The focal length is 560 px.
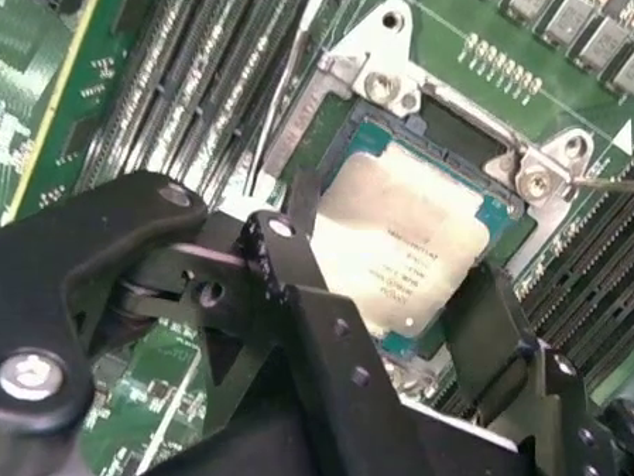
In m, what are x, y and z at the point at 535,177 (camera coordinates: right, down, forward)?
(0.056, -0.015, 0.139)

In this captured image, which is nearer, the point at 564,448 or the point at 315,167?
the point at 564,448

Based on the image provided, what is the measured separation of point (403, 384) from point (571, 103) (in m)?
0.092

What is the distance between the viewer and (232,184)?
0.491 feet

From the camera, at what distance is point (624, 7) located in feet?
0.423

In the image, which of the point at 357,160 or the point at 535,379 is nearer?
the point at 535,379

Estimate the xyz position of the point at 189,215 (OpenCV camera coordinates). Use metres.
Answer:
(-0.023, -0.004, 0.104)

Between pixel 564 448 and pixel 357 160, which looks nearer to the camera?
pixel 564 448

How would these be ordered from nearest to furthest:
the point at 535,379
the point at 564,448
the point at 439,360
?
1. the point at 564,448
2. the point at 535,379
3. the point at 439,360

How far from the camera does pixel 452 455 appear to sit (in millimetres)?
79

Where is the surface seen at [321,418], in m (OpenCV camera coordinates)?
(0.001, 0.023, 0.069)

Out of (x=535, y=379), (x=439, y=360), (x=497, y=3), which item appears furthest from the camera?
(x=439, y=360)

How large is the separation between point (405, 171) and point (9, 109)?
10.1cm

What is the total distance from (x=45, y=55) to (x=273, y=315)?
9.5 cm

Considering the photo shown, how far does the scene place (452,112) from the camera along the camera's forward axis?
139 millimetres

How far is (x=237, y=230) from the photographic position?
0.117m

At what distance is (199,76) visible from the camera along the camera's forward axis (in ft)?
0.459

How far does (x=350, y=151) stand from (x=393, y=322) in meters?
0.050

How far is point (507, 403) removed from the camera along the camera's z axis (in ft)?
0.370

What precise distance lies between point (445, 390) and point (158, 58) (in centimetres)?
12.4

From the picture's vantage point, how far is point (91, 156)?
14.7cm

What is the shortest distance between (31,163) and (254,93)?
0.053 m

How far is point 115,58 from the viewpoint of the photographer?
12.9cm
